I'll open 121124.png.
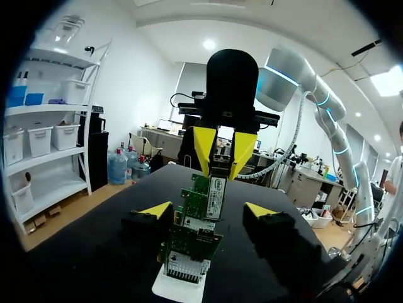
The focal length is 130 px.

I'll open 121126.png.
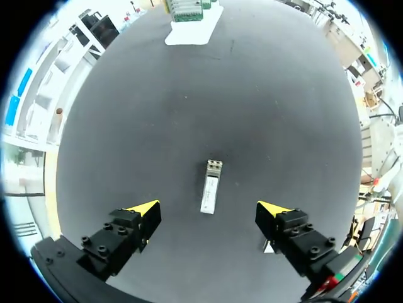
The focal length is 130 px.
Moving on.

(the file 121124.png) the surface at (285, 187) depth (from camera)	6.5 ft
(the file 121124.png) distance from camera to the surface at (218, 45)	6.0 ft
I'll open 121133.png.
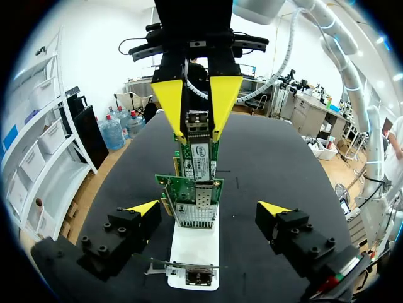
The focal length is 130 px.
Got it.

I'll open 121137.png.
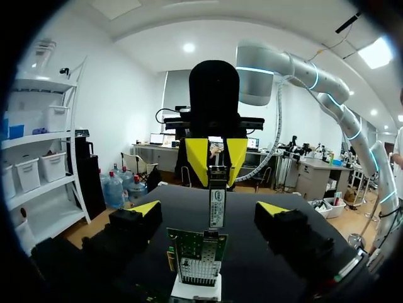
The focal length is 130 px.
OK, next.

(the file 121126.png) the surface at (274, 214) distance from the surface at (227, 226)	0.2 ft
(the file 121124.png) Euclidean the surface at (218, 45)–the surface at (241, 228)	8.8 ft
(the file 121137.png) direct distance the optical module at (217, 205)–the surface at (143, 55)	9.6 ft
